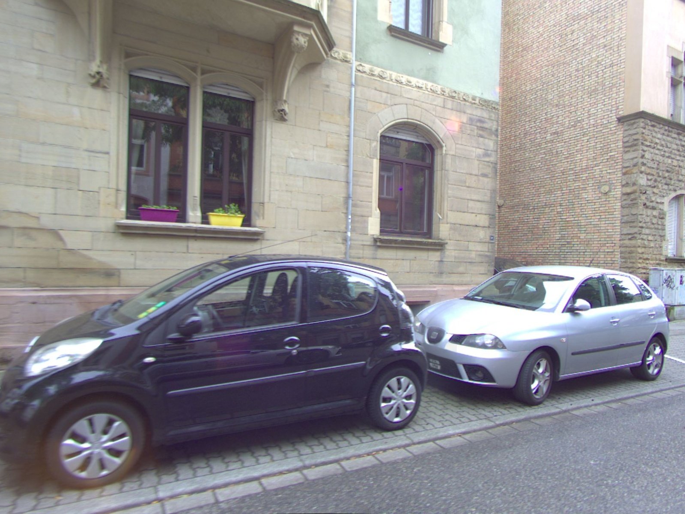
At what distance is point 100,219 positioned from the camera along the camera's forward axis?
5.16 metres

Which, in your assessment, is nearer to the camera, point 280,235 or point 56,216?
point 56,216

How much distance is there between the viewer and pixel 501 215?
608 inches

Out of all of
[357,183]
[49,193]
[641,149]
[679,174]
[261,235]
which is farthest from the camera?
[679,174]

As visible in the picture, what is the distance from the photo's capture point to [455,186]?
850 cm

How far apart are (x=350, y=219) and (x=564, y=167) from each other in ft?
31.0

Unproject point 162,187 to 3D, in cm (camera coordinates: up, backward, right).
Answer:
(162, -1009, -440)

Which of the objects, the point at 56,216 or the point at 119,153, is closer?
the point at 56,216

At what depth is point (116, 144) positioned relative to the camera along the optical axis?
5335 millimetres

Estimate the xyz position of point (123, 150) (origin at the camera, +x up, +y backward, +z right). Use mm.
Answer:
(1369, -5526, -2935)

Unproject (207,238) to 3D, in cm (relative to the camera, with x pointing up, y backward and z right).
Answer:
(25, -587, -191)

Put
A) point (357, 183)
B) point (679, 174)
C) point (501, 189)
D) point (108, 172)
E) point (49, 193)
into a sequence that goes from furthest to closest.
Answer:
point (501, 189) > point (679, 174) > point (357, 183) > point (108, 172) > point (49, 193)

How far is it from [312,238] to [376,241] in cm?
133

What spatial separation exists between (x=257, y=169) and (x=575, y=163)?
1095 cm

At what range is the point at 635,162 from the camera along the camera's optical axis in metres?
11.8

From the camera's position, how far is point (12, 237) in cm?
473

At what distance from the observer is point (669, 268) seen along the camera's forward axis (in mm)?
11926

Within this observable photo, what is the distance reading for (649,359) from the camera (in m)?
5.96

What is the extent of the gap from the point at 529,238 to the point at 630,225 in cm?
309

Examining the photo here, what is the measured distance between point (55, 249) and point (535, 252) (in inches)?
534

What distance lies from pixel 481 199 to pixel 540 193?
6.52 m

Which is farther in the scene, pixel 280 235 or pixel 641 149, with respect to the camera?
pixel 641 149

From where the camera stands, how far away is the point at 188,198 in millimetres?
5766
